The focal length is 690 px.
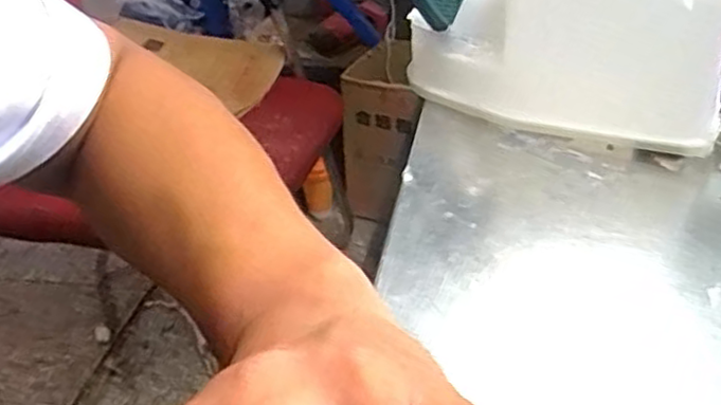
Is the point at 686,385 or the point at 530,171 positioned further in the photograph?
the point at 530,171

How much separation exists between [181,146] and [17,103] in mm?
67

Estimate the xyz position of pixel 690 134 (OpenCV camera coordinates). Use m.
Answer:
(0.231, -0.047, 0.459)

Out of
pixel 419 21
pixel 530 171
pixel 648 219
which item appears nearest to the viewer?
pixel 648 219

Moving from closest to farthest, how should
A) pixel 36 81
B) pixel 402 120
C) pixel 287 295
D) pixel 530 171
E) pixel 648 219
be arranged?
pixel 287 295 → pixel 36 81 → pixel 648 219 → pixel 530 171 → pixel 402 120

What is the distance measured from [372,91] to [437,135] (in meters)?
0.965

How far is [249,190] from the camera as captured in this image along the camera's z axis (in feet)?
1.068

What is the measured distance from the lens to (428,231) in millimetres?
431

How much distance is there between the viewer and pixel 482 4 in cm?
52.2

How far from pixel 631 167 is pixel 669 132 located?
0.119 ft

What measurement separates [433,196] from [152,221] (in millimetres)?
193

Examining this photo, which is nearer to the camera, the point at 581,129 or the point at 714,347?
the point at 714,347

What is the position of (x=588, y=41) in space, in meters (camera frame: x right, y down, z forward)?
(0.160, -0.113, 0.468)

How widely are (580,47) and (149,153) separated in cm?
29.8

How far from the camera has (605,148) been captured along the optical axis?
0.499m

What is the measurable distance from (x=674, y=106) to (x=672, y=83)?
17 millimetres

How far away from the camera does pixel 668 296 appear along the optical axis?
0.368 meters

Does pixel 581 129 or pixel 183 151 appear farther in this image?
pixel 581 129

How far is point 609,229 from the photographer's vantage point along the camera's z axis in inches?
16.45

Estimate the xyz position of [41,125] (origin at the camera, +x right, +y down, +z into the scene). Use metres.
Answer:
(-0.137, -0.034, 0.322)

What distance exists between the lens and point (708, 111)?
44.5 cm

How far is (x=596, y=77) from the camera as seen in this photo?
0.475 metres

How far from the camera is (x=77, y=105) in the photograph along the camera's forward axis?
1.098 feet
